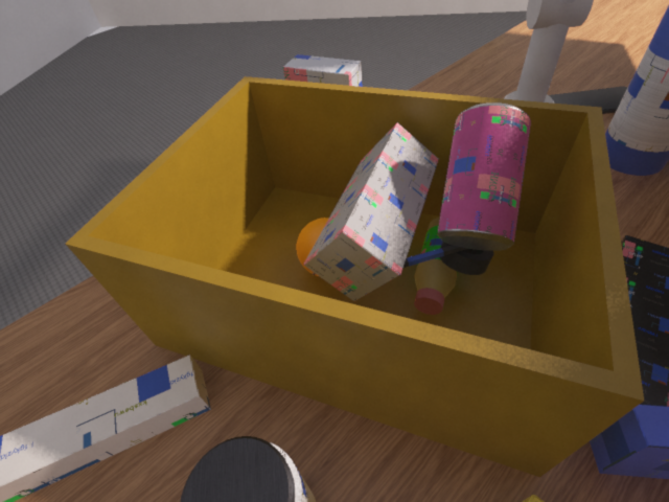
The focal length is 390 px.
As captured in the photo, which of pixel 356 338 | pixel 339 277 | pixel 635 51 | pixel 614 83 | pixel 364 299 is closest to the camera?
pixel 356 338

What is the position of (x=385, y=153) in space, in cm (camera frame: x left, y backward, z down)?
(-5.1, -39.3, -9.9)

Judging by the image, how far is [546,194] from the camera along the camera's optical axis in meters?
0.45

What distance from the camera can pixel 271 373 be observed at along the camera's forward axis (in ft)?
1.21

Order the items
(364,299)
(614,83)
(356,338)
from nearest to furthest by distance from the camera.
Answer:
(356,338), (364,299), (614,83)

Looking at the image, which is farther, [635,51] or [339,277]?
[635,51]

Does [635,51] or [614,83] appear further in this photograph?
[635,51]

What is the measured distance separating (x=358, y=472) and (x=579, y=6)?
635mm

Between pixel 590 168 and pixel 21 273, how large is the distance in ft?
7.08

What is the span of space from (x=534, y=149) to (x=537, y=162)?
0.02 meters

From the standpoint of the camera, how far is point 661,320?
391 millimetres

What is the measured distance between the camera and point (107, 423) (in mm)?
348

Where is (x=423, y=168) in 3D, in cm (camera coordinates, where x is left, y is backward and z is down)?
(-9.6, -41.8, -8.9)

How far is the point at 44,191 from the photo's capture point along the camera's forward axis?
7.036ft

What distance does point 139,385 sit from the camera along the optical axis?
369mm

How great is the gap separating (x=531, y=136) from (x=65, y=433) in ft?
1.75

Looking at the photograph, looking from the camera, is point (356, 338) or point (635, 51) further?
point (635, 51)

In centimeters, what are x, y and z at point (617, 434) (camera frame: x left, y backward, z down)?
(-21.7, -29.7, 14.1)

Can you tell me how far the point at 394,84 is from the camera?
8.656 ft

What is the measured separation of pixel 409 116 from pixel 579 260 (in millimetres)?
237

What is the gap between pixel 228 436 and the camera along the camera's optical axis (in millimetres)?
366

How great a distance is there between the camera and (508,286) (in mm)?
448

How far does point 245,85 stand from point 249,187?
0.13 metres
